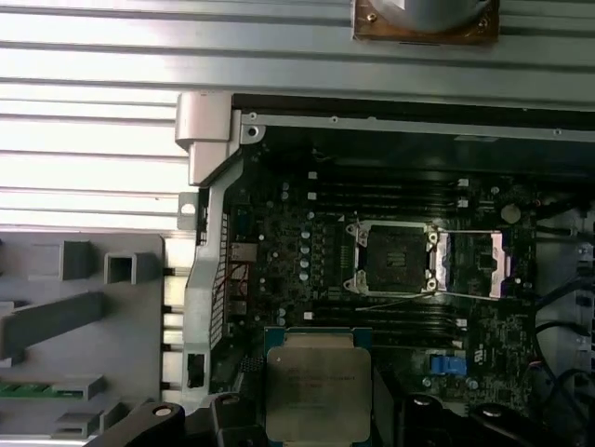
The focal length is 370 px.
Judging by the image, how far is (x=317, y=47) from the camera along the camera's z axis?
403 millimetres

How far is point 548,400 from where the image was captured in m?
0.368

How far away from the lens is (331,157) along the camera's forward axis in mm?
347

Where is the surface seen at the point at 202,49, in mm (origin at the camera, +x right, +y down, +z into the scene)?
(-102, -194, 402)

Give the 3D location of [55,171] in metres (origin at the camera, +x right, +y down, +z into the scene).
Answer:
(-0.260, -0.060, 0.396)

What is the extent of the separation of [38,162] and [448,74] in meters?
0.457

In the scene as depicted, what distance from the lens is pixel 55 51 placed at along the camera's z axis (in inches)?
15.84

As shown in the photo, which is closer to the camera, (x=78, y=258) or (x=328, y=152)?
(x=328, y=152)

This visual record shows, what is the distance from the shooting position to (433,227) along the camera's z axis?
1.205ft

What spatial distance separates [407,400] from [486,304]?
30.2 centimetres

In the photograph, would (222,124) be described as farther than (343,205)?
No

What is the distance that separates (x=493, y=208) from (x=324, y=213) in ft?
0.559

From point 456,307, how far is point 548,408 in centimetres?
13.9

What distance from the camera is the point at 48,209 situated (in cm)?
39.4

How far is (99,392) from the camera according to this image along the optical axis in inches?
14.84

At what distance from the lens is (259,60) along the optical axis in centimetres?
40.1

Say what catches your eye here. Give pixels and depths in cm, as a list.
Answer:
- green memory stick (38, 388): 36.3 cm
- cpu (319, 382): 14.8 cm
